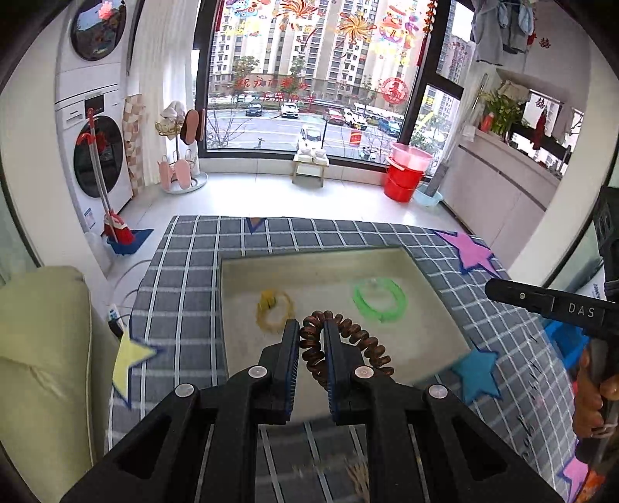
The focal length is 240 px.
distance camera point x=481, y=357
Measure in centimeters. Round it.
Depth: 27 cm.

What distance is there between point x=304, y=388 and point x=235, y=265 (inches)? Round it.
Straight line: 7 in.

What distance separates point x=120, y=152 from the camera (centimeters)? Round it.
The camera is 106 cm from point x=120, y=152.

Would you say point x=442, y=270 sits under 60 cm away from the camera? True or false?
True

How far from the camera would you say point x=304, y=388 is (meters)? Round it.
I'd estimate 0.22 m.

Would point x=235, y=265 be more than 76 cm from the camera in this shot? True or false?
False

